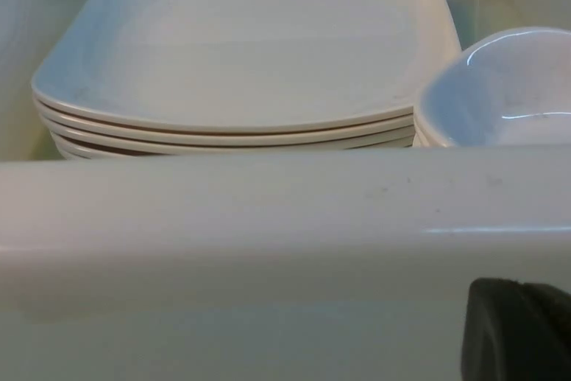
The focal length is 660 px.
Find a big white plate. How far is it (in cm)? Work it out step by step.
Position in the image: (294, 40)
Endpoints: (57, 44), (456, 34)
Apparent span = sqrt((456 - 57)**2 + (44 - 34)**2) = 399 px
Physical span ~ 23.0 cm
Distance = focal length * physical span / apparent span = 660 * 23.0 / 399 = 38.0 cm
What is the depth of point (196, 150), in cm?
31.3
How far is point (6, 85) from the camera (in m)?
0.368
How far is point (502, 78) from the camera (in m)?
0.278
